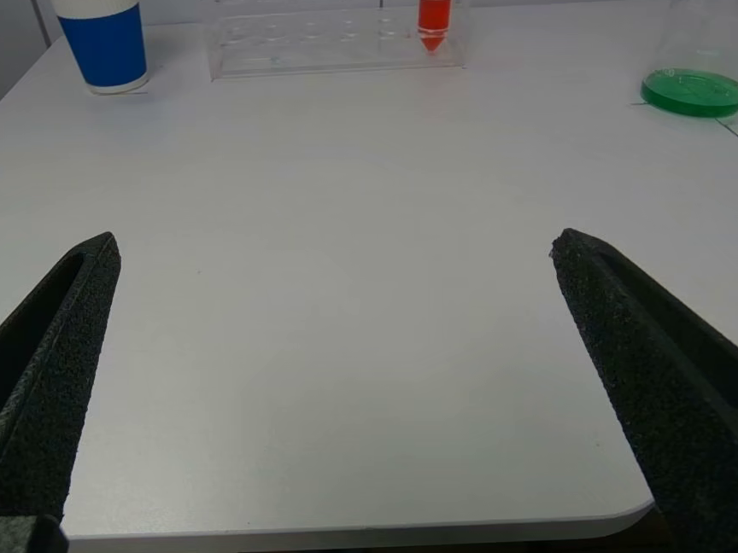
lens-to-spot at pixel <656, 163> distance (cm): 40.9
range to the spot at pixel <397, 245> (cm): 33.4
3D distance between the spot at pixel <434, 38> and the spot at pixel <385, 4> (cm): 16.4
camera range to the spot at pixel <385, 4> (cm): 64.6
